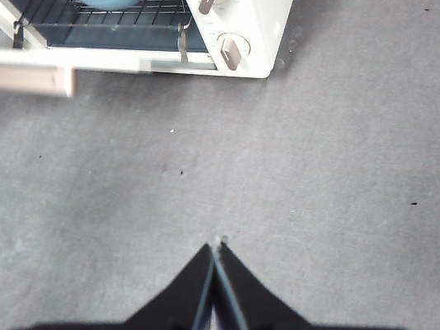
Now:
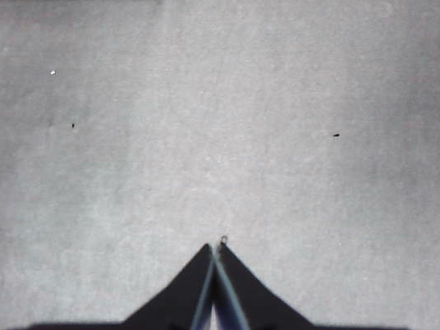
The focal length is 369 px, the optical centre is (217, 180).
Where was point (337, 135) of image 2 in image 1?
[415, 203]
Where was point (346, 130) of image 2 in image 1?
[424, 200]
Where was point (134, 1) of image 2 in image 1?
[243, 83]
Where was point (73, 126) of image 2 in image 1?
[181, 173]
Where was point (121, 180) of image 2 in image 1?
[215, 220]
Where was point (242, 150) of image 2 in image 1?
[324, 207]
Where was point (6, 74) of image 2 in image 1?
[135, 129]
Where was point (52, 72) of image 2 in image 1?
[171, 131]
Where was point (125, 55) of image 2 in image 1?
[231, 122]
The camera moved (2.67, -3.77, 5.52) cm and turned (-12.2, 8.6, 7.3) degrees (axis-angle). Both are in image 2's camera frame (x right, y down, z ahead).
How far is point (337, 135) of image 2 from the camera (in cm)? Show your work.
In image 1: (415, 203)
Lens distortion: small
With the camera's turn undone = (415, 203) rotated by (12.2, -8.6, -7.3) degrees = (347, 104)
Disparity in y = 104 - 135 = -31 px
Pixels from centre = 104 - 180 = -76 px
Depth = (focal length * move down - pixels from centre * move ahead) / disparity = (369 * (-3.77) - (-76) * 5.52) / (-31) = (-1391.13 - (-419.52)) / (-31) = -971.61 / (-31) = 31.3 cm
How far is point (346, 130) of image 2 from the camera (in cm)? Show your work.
In image 1: (424, 200)
Lens distortion: small
With the camera's turn undone = (424, 200) rotated by (12.2, -8.6, -7.3) degrees = (355, 100)
Disparity in y = 100 - 130 = -30 px
Pixels from centre = 100 - 180 = -80 px
Depth = (focal length * move down - pixels from centre * move ahead) / disparity = (369 * (-3.77) - (-80) * 5.52) / (-30) = (-1391.13 - (-441.6)) / (-30) = -949.53 / (-30) = 31.7 cm
